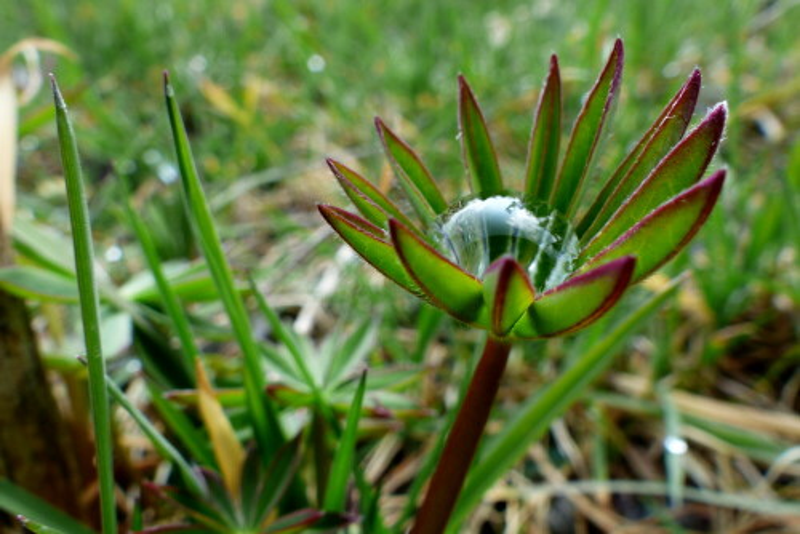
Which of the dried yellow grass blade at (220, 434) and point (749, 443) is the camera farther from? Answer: Point (749, 443)
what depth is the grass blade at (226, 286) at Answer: Approximately 5.8 inches
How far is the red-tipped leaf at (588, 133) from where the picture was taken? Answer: Approximately 4.7 inches
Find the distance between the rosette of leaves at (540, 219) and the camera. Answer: Approximately 4.5 inches
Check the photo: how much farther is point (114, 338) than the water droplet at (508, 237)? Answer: Approximately 1.9 inches
